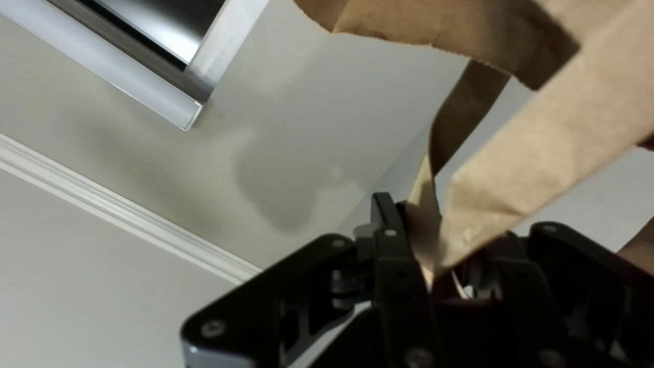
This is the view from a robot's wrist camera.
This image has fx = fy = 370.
**Question:** i need the depth for point x=59, y=88
(Unit: centimeters)
**Answer:** 109.3cm

**Question:** camera to point x=186, y=101 distance pls
(Unit: centimeters)
**Answer:** 106.6cm

**Question:** Give me the range from the camera to point x=125, y=189. (Unit: centimeters)
**Answer:** 120.7cm

**Question:** How far into the scene is point x=169, y=246, counting from the camera? (Unit: centimeters)
**Answer:** 122.5cm

